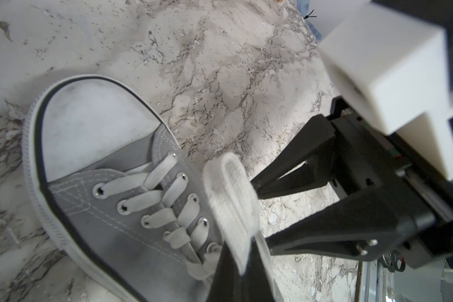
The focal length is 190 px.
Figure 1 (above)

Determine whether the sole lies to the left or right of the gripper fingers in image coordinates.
left
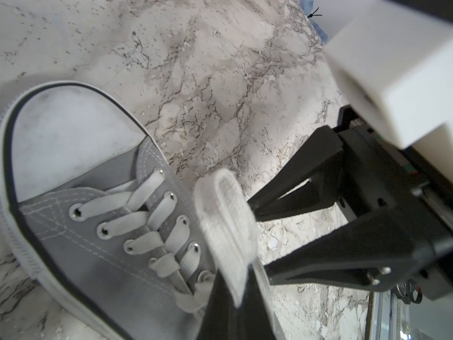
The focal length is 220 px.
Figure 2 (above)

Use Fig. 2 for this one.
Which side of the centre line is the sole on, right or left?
left
